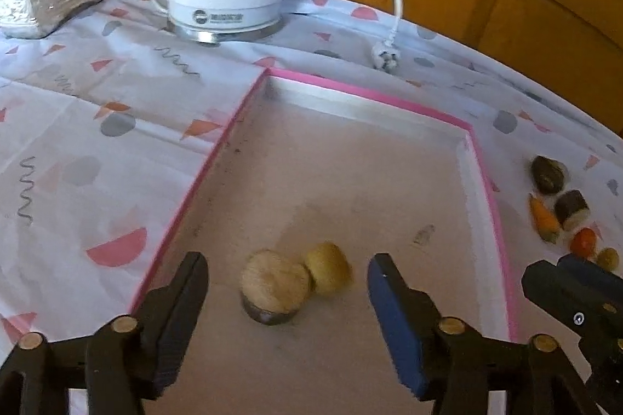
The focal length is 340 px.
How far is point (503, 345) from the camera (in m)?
0.066
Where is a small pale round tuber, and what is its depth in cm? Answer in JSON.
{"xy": [330, 270], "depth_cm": 15.6}
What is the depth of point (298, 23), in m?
0.424
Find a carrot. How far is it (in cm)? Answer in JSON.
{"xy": [546, 223], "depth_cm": 22.5}
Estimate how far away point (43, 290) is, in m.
0.143
